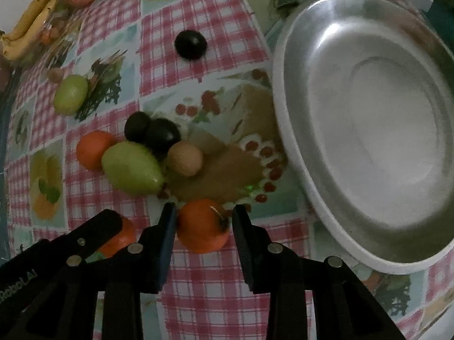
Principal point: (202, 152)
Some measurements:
Can you work out the 3D position of the brown kiwi relative to the camera? Please use x right, y down, z forward and give the numbers in millimetres. (-12, 1, 138)
